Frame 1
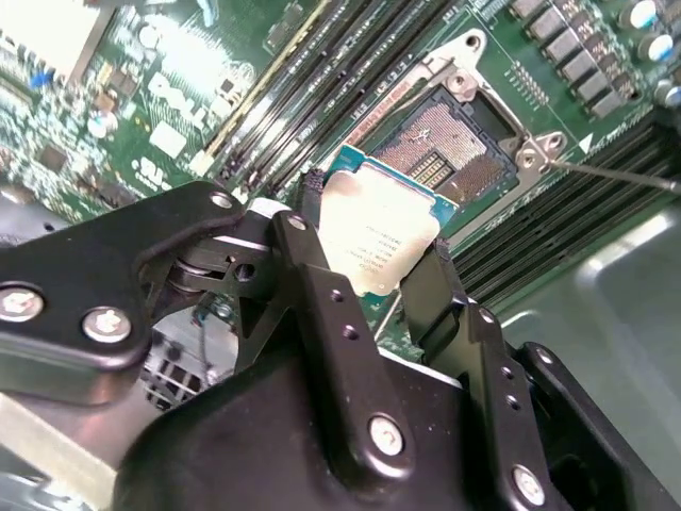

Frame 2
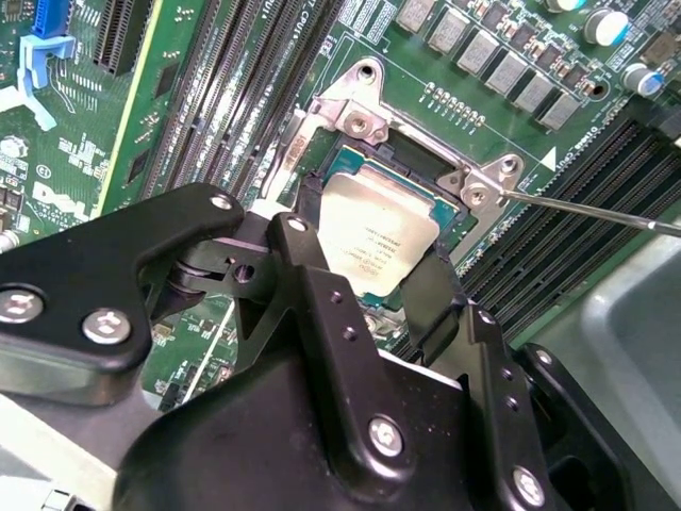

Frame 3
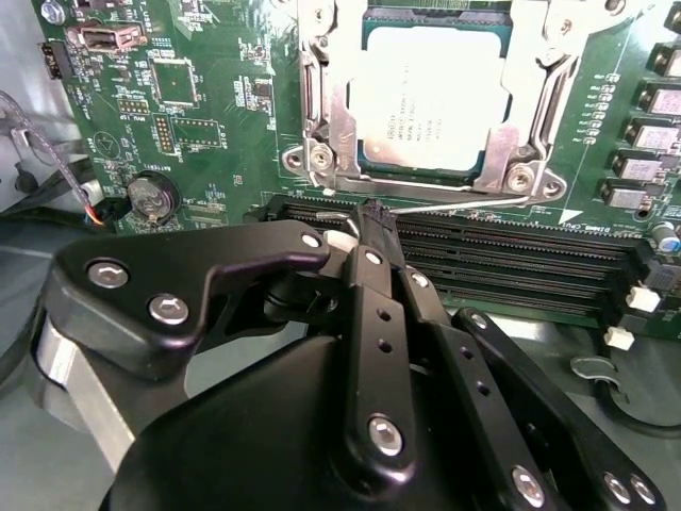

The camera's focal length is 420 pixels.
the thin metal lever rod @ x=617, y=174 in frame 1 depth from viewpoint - 6 inches
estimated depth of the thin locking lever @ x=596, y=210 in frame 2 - 4 inches
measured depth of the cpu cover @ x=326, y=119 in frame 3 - 6 inches
